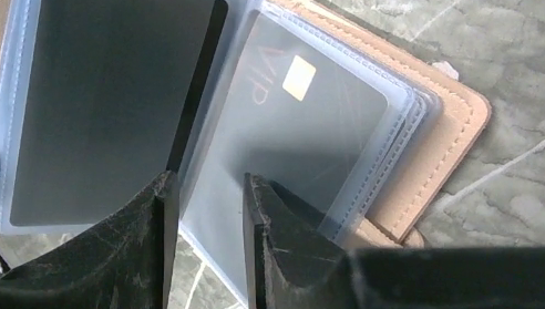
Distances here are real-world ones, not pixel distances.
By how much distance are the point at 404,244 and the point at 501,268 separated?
11.1 cm

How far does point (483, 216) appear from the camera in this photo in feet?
0.430

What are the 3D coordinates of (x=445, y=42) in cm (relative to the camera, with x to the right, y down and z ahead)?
(4.4, -2.9, 12.5)

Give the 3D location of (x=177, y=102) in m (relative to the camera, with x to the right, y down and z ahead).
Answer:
(-0.032, -0.017, 0.157)

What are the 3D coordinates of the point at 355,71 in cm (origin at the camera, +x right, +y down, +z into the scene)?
(2.2, -2.3, 13.3)

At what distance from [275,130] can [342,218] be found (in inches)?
1.34

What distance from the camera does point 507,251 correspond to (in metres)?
0.036

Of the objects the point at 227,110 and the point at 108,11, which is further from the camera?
the point at 227,110

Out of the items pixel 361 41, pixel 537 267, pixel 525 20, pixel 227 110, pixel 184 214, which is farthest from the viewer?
pixel 184 214

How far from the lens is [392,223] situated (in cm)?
14.2

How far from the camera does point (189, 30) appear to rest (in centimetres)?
14.4

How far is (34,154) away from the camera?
13.7 cm

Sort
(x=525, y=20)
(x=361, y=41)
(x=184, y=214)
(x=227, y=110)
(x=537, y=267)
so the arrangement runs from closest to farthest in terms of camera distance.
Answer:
(x=537, y=267), (x=525, y=20), (x=361, y=41), (x=227, y=110), (x=184, y=214)

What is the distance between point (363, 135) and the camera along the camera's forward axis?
0.135 m

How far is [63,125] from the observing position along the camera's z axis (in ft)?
0.449

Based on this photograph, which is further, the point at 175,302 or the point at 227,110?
the point at 175,302

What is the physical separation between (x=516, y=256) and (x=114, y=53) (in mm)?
121

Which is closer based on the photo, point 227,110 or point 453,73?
point 453,73

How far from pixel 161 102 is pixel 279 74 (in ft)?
0.129

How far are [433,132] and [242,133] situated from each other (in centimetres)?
6.1

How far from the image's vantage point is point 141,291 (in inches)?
3.56

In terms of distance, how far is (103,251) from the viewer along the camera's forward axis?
0.084 metres

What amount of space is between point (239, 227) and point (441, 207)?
68 millimetres
